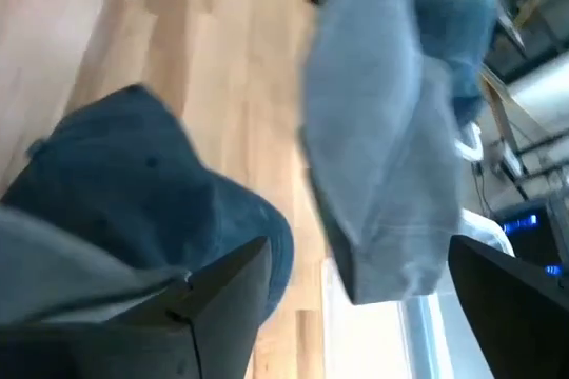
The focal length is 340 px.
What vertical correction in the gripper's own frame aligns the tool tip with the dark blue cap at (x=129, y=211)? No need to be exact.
4 cm down.
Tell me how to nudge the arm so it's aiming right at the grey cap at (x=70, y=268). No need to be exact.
15 cm to the left, then 5 cm down.
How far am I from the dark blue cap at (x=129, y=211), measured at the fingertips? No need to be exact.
20 cm.
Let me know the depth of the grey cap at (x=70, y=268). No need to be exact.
18 cm.
